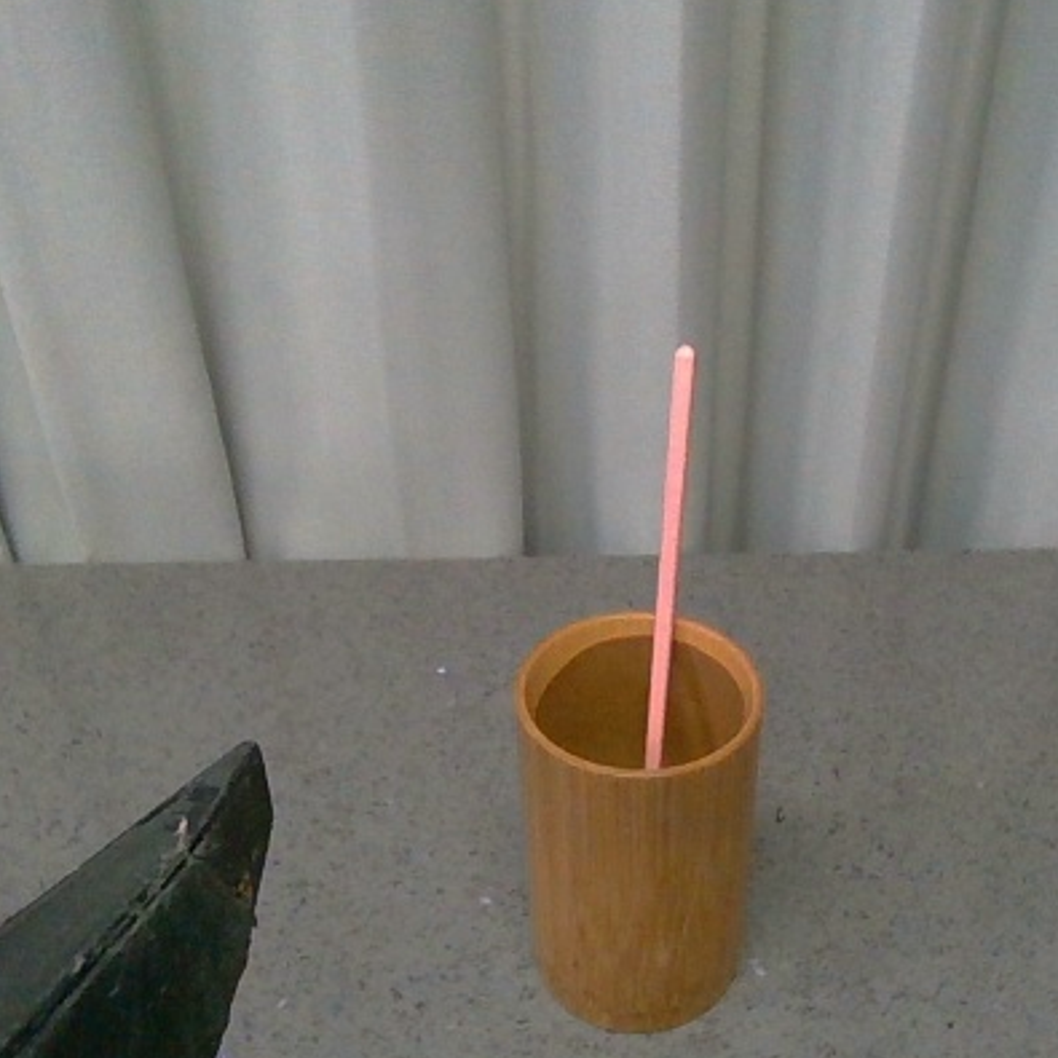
1. Estimate the actual length of the cup. Tell me briefly.
Roughly 5.8 in at its longest.
2. Planning a pinch grasp: is the cup narrower than the 4.5 in finger gap?
yes
